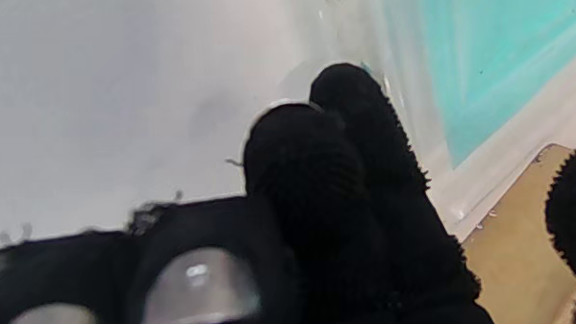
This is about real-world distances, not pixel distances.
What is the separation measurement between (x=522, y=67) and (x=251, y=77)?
0.140 metres

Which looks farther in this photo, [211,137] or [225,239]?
[211,137]

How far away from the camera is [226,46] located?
0.123 metres

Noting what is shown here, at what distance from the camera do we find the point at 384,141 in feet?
0.374

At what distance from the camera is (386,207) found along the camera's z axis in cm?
10.5

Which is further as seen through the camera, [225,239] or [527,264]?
[527,264]

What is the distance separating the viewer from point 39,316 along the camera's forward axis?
6.9 cm

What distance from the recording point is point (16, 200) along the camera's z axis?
0.110 meters

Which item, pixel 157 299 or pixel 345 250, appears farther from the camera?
pixel 345 250

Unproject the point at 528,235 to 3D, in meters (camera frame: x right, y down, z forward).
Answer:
(0.108, 0.033, 0.223)

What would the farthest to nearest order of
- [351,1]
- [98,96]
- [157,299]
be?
[351,1]
[98,96]
[157,299]

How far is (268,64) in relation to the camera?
0.132 m

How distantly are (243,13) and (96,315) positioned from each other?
75mm

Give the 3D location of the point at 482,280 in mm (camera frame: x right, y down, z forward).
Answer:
(84, 52, 218)

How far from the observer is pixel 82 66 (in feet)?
0.352

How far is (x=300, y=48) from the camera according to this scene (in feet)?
0.448

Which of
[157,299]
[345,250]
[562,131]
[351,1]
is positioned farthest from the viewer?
[562,131]

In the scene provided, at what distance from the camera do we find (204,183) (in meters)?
0.134

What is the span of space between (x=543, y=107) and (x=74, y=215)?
0.701 ft

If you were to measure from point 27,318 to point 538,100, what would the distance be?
230 millimetres

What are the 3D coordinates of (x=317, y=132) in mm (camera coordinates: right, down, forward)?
(5, -5, 90)

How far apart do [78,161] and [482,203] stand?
0.182 meters
